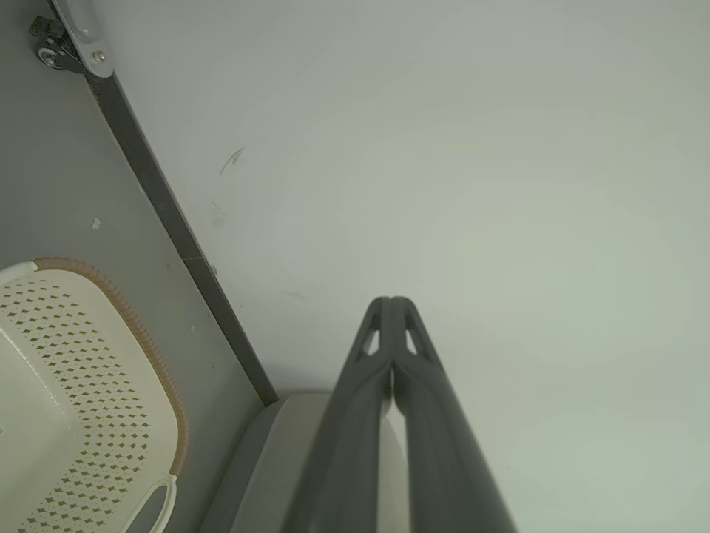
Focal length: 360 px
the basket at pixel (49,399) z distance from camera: 17.2 in.
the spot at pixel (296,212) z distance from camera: 22.5 in.
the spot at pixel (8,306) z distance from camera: 14.8 in.
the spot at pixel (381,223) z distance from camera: 22.0 in.
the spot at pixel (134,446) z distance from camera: 17.3 in.
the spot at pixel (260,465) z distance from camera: 24.5 in.
